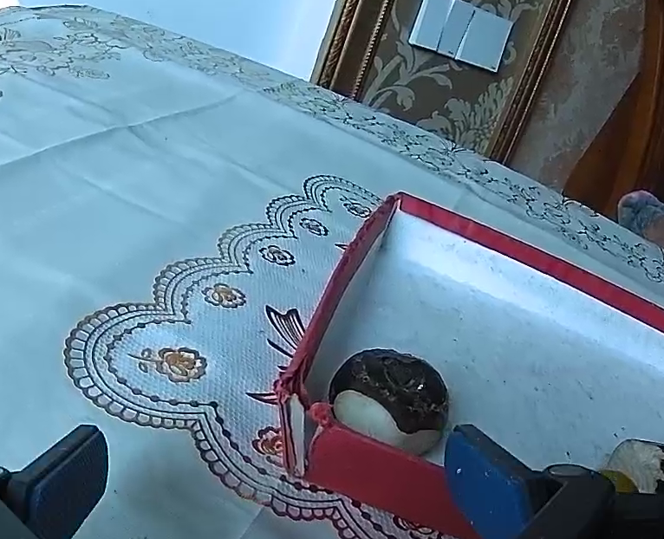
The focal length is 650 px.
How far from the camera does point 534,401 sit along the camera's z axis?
11.22 inches

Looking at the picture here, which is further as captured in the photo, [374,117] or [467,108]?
[467,108]

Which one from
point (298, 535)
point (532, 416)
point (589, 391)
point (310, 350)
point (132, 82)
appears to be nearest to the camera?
point (298, 535)

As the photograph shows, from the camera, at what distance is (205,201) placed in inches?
13.52

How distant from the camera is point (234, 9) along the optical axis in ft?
2.762

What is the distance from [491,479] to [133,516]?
0.100 m

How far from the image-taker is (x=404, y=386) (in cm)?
22.1

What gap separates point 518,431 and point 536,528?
19.2 cm

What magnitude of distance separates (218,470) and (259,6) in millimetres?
786

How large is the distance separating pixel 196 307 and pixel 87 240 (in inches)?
2.41

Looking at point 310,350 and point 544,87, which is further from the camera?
point 544,87

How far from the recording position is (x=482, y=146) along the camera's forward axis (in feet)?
3.559

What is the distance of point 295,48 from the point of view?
88.4 cm

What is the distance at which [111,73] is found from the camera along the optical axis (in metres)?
0.481

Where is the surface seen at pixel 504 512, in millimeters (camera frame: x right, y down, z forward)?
(32, 44, 111)

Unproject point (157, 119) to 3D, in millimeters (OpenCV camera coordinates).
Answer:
(-118, -104, 425)

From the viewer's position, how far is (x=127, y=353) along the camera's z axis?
221 millimetres

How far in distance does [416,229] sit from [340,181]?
103 mm

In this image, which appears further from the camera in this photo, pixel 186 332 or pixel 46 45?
pixel 46 45

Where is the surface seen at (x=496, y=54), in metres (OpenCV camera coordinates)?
(0.268, -0.344, 0.982)

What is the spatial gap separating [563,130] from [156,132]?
1003 millimetres

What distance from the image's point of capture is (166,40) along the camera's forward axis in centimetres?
64.6

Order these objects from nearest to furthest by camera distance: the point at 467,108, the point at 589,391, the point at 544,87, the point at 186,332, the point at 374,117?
the point at 186,332, the point at 589,391, the point at 374,117, the point at 467,108, the point at 544,87
